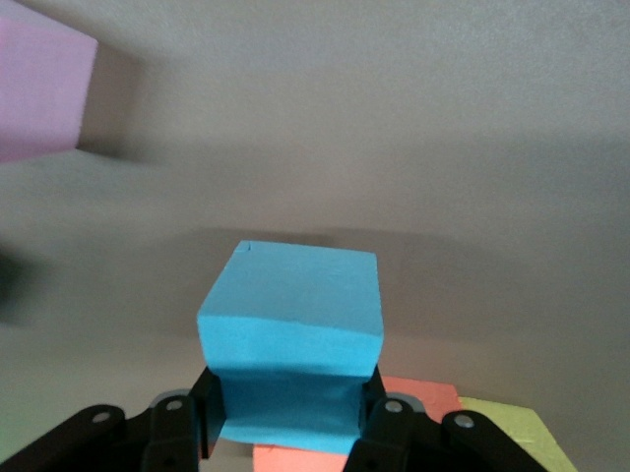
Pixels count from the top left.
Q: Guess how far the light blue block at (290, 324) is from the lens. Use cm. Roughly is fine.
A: 12 centimeters.
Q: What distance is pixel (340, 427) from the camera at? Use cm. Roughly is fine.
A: 14 centimeters.
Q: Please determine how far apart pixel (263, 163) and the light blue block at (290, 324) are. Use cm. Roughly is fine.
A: 12 centimeters.
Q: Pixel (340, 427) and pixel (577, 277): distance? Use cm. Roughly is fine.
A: 18 centimeters.
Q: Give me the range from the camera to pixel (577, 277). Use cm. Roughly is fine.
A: 23 centimeters.
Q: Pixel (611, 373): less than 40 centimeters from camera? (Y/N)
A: Y.
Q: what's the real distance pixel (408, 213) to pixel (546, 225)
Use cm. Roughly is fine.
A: 8 centimeters.
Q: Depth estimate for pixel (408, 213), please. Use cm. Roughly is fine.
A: 22 centimeters.
